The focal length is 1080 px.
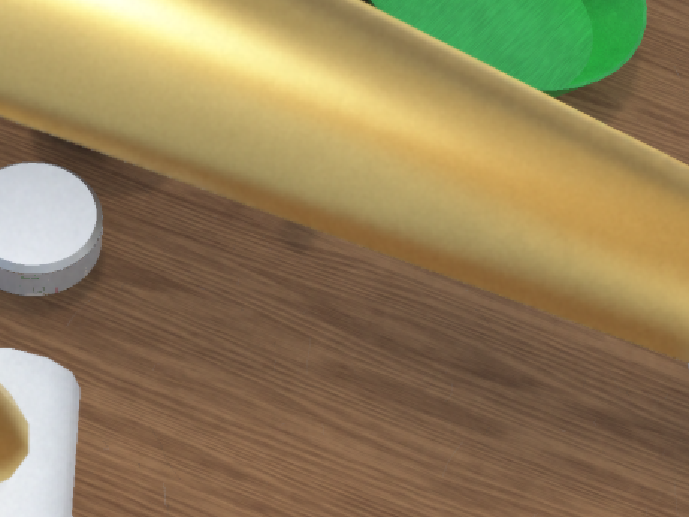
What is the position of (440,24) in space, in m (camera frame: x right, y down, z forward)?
(0.077, -0.188, 0.879)

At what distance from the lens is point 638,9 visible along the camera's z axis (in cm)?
88.3

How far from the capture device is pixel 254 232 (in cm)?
73.5

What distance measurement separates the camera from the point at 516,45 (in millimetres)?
885

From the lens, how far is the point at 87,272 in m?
0.68

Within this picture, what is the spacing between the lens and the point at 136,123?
0.22 m

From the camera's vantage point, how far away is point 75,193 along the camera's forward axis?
2.225ft

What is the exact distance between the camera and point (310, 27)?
0.741 feet

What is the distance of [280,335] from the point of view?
697mm

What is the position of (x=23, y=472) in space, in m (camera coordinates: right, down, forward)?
(-0.122, 0.081, 0.403)

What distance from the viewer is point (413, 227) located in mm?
255
